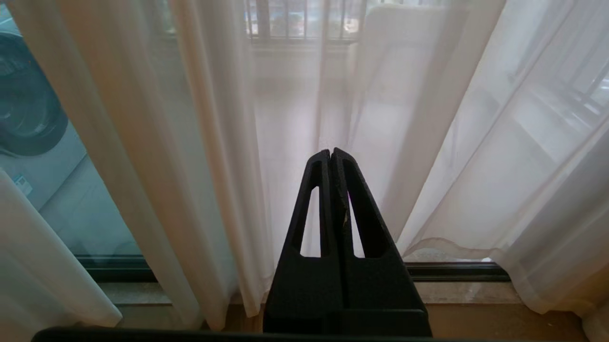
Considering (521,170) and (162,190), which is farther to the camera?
(521,170)

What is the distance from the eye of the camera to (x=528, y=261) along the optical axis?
106.5 cm

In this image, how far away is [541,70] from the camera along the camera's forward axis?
603mm

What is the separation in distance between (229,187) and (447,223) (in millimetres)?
747

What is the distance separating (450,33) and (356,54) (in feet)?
0.501

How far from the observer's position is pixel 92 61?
1.255 ft

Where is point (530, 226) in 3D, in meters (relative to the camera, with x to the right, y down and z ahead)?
(0.760, 0.178, 1.019)

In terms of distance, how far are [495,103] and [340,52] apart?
0.367m

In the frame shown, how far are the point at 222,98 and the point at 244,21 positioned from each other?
0.129 metres

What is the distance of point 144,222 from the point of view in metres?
0.601

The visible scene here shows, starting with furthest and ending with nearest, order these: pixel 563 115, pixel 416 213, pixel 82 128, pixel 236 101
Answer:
pixel 416 213 → pixel 563 115 → pixel 236 101 → pixel 82 128

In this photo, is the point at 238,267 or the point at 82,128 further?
the point at 238,267

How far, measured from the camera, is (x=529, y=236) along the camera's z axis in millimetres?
1038

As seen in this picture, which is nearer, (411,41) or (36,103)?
(411,41)

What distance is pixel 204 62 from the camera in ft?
1.486

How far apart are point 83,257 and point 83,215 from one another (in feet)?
0.963

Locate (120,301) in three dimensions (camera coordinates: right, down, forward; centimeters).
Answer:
(-64.9, 44.5, 104.7)

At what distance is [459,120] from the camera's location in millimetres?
659

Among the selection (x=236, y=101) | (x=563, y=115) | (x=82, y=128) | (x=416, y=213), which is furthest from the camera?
(x=416, y=213)

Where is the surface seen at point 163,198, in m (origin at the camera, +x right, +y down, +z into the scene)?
(-0.268, 0.046, 0.567)

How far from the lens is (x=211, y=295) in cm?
88.2

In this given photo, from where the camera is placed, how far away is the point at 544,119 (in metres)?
0.701

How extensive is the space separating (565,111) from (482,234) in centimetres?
53.5
